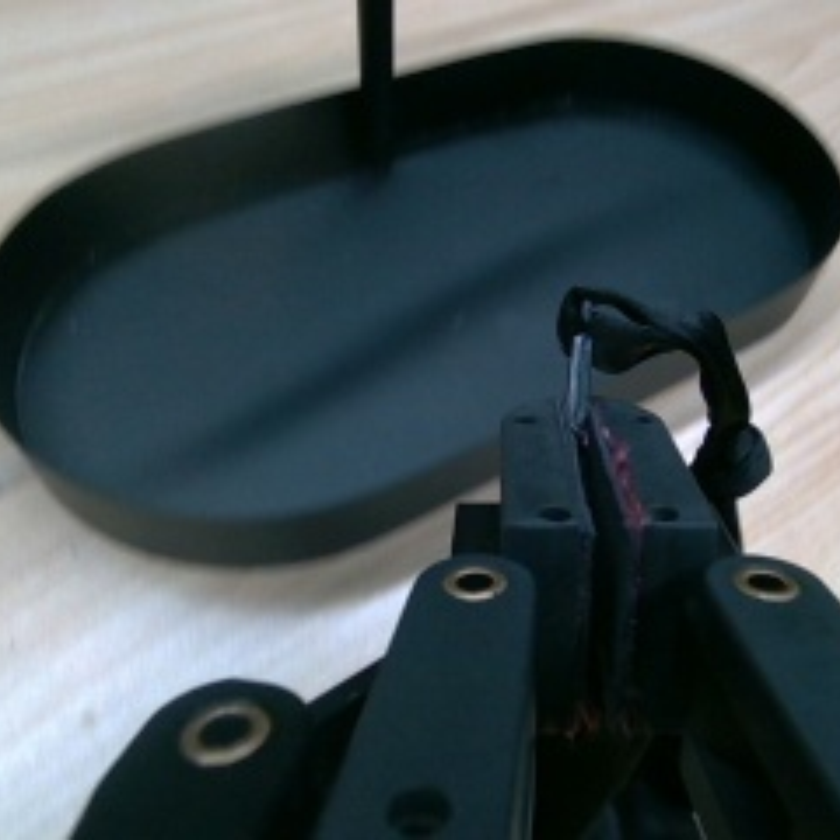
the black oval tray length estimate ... 30 centimeters
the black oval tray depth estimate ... 24 centimeters
